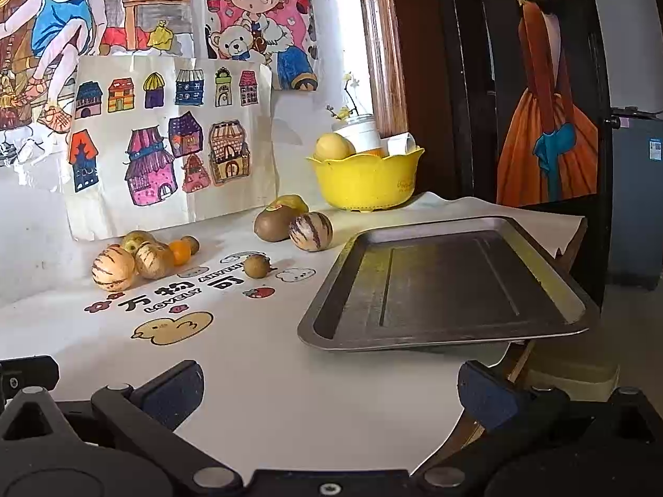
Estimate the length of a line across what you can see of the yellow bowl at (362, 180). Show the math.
Actual size: about 16.4 cm
Edges: (319, 185), (415, 177)
Size in the image = sqrt((415 - 319)^2 + (185 - 177)^2) = 96 px
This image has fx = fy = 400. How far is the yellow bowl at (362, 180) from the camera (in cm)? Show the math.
Distance from the camera = focal length * actual size / size in the image = 400 * 16.4 / 96 = 68.3 cm
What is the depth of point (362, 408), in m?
0.201
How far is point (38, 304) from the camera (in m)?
0.378
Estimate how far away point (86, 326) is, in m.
0.320
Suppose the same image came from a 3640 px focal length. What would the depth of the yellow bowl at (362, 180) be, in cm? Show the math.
Distance from the camera = focal length * actual size / size in the image = 3640 * 16.4 / 96 = 621.8 cm
